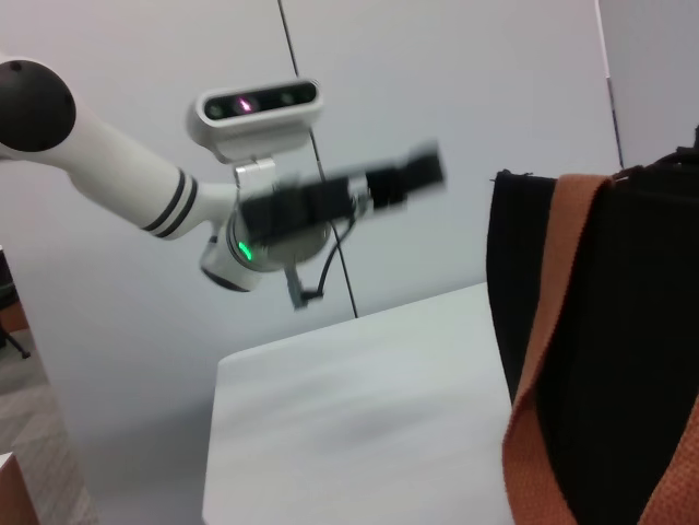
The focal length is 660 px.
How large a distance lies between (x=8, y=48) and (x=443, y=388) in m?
0.615

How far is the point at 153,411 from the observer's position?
2.840 feet

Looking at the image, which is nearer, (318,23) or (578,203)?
(578,203)

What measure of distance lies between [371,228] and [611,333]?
25.34 inches

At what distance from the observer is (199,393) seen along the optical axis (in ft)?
2.862

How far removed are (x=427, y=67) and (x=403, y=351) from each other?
1.231 ft

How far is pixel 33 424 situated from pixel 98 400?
8.639ft

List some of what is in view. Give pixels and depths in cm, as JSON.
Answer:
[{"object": "table", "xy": [350, 416], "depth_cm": 58.0}, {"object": "handle strap", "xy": [552, 329], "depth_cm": 26.5}]

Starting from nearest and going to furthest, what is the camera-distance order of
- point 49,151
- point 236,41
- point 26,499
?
point 49,151 → point 236,41 → point 26,499

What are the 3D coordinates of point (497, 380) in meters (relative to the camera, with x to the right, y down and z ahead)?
(0.124, 0.102, 0.583)

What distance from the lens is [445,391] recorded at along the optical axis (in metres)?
0.586

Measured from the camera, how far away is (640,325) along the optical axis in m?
0.228

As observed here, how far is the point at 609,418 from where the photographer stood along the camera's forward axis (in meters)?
0.240

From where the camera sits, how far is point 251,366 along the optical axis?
0.775 metres

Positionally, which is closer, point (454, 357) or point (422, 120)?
point (454, 357)

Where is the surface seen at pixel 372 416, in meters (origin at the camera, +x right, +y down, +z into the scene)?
(0.014, 0.131, 0.570)

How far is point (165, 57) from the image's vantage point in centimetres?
78.9

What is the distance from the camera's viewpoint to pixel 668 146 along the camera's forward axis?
82.8 cm
